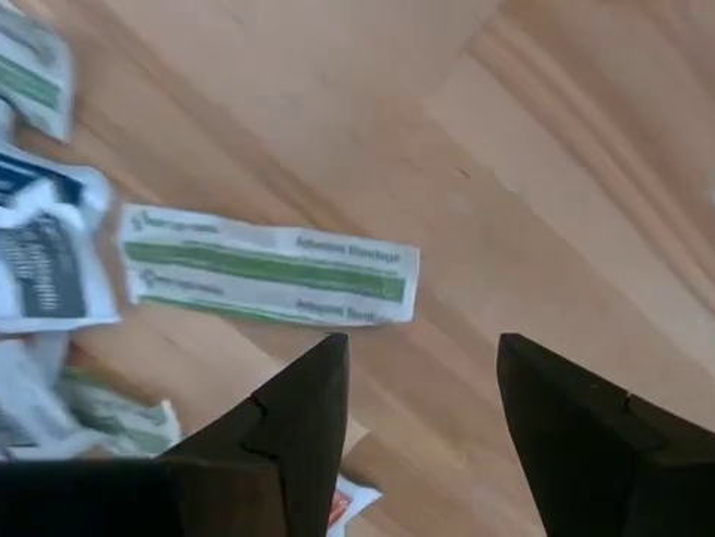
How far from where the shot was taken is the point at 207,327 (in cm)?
15.7

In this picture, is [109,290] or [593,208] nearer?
[593,208]

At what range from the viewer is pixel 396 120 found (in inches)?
4.93

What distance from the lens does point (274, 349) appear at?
6.14 inches

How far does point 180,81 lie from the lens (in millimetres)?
131

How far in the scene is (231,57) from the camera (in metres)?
0.13

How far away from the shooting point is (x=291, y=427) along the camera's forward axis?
66mm

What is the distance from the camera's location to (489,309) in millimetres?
139

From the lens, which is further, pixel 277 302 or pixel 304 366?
pixel 277 302

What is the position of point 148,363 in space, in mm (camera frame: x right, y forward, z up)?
(-70, 166, -32)

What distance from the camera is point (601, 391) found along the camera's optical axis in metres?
0.07

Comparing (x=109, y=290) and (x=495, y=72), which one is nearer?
(x=495, y=72)

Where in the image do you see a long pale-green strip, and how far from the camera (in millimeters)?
[271,284], 146 millimeters

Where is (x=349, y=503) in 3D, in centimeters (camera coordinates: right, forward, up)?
(-0.3, 17.3, -8.4)

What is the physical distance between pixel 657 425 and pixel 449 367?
8.8cm

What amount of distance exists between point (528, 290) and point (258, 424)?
0.309 feet

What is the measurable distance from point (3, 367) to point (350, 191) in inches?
5.15

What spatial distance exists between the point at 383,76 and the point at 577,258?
0.234ft
